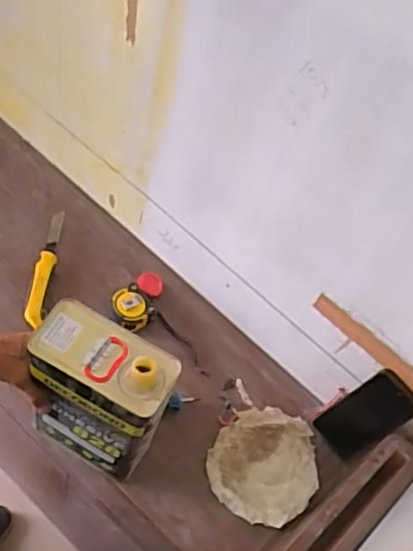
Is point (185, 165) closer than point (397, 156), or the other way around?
point (397, 156)

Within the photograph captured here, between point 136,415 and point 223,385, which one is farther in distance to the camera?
point 223,385

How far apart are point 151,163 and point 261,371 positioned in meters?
0.377

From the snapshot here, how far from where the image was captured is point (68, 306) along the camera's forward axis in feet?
2.392

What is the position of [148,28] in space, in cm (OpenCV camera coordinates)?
(-8.2, -30.8, 88.6)

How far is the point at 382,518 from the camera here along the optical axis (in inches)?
32.31

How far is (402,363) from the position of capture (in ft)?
2.835

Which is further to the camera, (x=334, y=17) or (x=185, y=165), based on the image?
(x=185, y=165)

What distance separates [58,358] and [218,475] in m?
0.345

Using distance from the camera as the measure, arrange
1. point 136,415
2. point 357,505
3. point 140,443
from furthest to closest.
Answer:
point 357,505 → point 140,443 → point 136,415

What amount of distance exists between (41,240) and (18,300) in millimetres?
130

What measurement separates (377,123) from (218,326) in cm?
44.7

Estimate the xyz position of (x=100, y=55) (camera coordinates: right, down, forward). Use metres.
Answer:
(-0.162, -0.309, 0.981)

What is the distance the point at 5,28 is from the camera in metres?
1.110

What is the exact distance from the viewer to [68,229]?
1.106 m

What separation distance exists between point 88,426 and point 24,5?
0.684 m

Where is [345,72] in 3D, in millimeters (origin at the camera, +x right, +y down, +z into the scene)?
(139, -199, 728)

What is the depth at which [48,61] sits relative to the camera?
1.071 meters

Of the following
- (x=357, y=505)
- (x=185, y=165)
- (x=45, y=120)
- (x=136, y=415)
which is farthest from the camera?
(x=45, y=120)

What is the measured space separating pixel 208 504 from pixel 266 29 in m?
0.607

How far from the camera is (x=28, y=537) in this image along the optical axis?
1.400 meters

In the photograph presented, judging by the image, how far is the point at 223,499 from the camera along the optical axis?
2.860 feet

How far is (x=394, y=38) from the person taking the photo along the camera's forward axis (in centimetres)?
68.0
